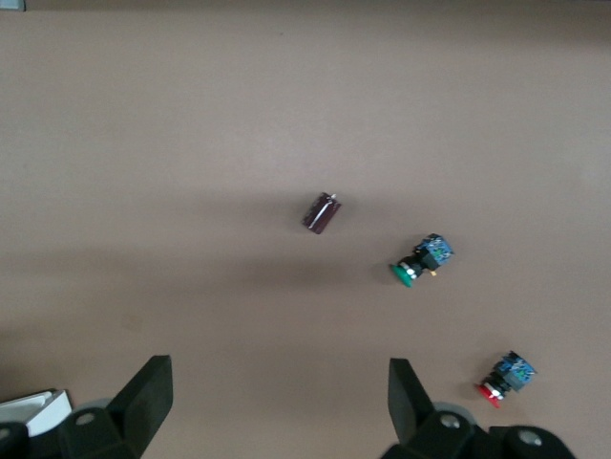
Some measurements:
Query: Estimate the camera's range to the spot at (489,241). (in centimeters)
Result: 51.7 centimeters
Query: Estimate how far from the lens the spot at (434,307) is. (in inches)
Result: 21.0 inches
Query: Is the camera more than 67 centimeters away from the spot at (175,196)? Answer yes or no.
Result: no
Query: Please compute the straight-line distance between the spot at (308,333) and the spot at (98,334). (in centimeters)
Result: 30.8 centimeters
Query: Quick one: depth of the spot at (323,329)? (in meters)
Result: 0.538 meters
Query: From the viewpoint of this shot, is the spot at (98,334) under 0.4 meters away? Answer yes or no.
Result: no
